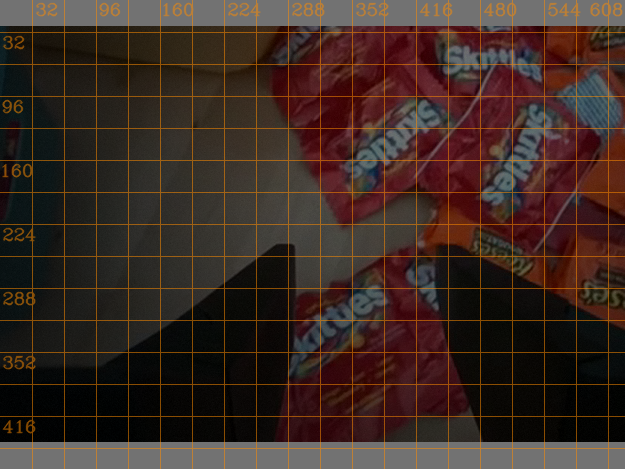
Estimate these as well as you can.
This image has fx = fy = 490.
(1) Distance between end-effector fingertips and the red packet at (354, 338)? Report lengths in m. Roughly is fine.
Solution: 0.11 meters.
